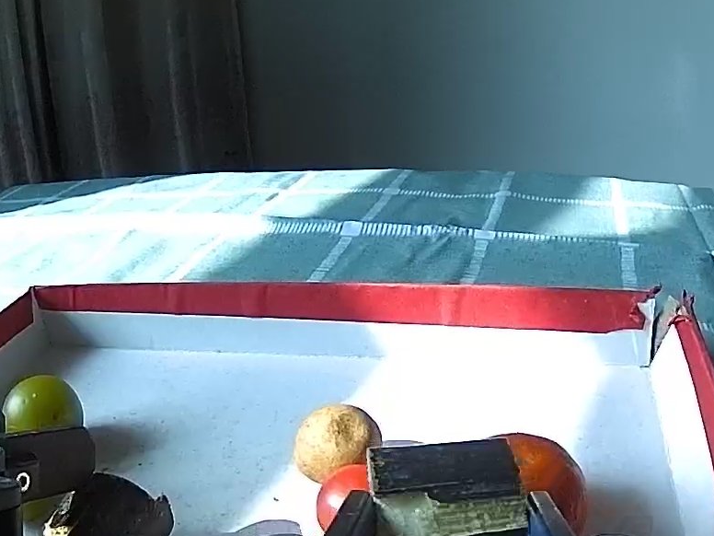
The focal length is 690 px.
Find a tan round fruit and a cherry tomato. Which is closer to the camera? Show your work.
Tan round fruit: at (334, 437), depth ≈ 22.4 cm
Cherry tomato: at (544, 467), depth ≈ 19.5 cm
Compare the depths: 19.5 < 22.4
Closer: cherry tomato
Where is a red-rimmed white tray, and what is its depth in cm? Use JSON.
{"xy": [196, 383], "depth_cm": 29.2}
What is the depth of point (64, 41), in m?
0.870
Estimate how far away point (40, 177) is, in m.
0.901
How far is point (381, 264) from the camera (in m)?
0.408
